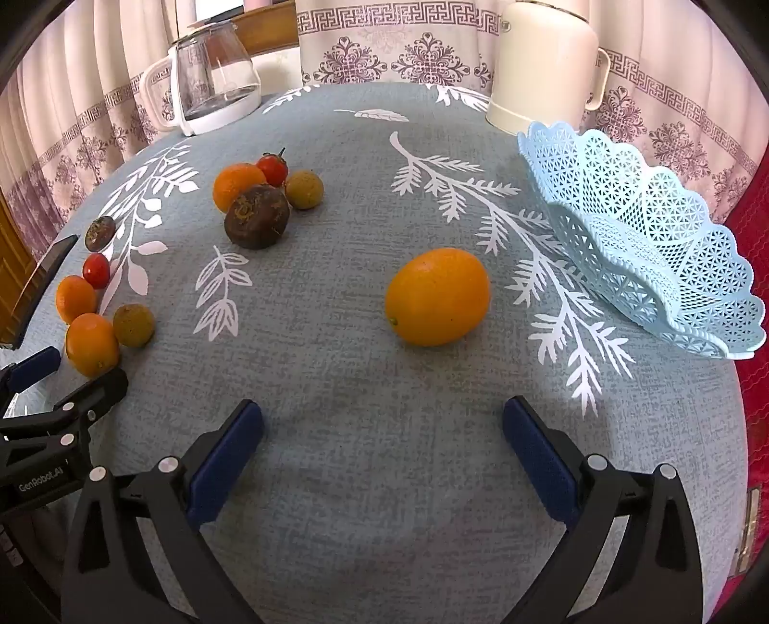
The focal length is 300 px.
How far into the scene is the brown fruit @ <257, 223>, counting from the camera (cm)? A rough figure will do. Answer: It's about 15 centimetres away.
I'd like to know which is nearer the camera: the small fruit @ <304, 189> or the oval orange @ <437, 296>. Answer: The oval orange is closer to the camera.
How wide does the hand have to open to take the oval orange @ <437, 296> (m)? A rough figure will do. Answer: Around 0.04 metres across.
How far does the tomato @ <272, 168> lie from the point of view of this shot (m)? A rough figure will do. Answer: Roughly 0.19 metres from the viewpoint.
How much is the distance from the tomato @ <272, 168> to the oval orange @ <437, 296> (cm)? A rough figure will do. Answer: It's about 17 centimetres.
